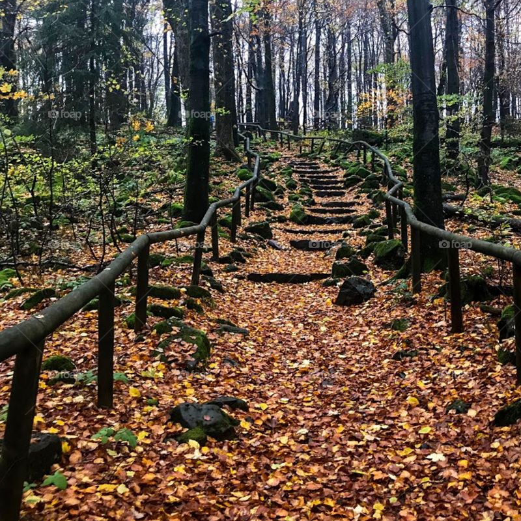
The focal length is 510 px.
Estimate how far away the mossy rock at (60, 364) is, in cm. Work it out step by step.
Opposite edges: (41, 364), (74, 364)
Real span ≈ 27.2 cm
Apparent span = 74 - 41 = 33 px
Depth = focal length × real span / apparent span = 510 × 27.2 / 33 = 420.4 cm
